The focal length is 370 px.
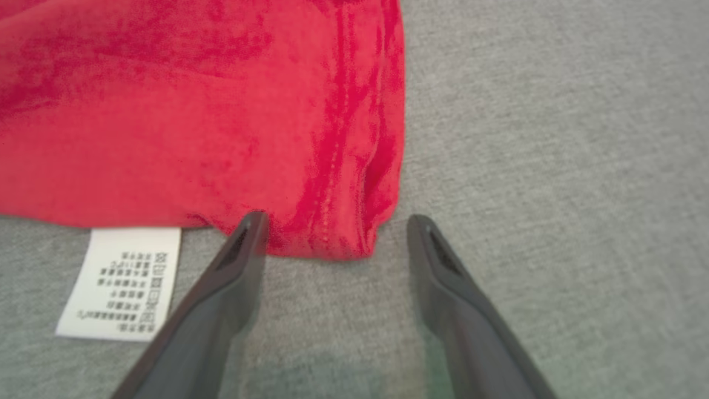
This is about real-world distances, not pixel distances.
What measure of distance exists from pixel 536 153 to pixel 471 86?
31mm

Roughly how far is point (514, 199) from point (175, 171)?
3.83 inches

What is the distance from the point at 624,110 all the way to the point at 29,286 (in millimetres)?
184

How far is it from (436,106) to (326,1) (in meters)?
0.056

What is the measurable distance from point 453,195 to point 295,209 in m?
0.045

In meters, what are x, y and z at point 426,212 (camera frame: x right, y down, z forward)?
(0.020, 0.003, 0.101)

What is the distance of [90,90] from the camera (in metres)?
0.110

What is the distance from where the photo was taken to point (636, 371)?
86 mm

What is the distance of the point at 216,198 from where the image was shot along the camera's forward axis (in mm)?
100

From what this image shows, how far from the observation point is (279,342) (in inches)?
3.37

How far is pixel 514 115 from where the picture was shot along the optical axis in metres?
0.117

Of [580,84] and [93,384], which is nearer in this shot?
[93,384]

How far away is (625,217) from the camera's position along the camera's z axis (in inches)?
4.03

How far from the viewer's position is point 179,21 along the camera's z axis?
11.7cm

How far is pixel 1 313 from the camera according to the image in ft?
0.282

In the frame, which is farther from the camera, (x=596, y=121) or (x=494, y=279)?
(x=596, y=121)

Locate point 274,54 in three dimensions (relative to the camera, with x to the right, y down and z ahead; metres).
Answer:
(-0.027, -0.049, 0.121)

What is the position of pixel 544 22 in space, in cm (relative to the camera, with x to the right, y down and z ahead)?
(7.2, -6.7, 13.8)

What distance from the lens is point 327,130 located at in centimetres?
11.0

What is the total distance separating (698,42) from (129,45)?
0.207m

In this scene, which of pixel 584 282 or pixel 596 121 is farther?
pixel 596 121
